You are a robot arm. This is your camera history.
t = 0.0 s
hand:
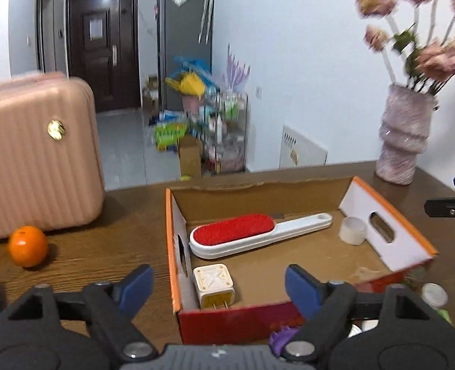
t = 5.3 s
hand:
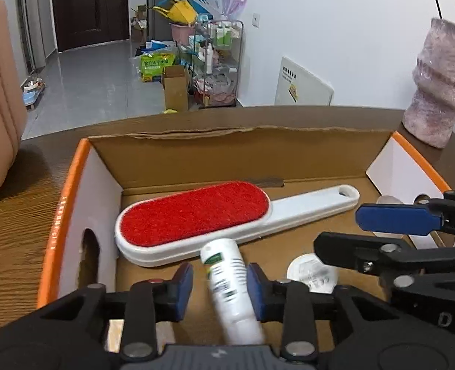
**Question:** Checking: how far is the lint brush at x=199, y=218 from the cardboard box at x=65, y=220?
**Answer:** I get 3.8 inches.

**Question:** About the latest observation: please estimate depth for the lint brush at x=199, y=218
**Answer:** Around 8.1 inches.

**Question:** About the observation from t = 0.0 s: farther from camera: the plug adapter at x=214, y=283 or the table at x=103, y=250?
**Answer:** The table is the more distant one.

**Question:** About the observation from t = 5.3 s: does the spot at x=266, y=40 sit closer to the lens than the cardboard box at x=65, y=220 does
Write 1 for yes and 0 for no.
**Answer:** 0

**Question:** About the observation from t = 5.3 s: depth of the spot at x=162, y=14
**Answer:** Somewhere near 83.0 inches.

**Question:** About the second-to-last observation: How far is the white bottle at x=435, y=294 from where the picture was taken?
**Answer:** 10.8 inches or so.

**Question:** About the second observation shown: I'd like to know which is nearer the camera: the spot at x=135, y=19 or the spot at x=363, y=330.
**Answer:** Pretty sure it's the spot at x=363, y=330.

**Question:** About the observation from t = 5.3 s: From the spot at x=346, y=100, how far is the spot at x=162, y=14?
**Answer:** Estimated: 77.6 inches.

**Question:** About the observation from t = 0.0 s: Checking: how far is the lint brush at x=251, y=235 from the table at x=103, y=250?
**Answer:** Roughly 8.5 inches in a straight line.

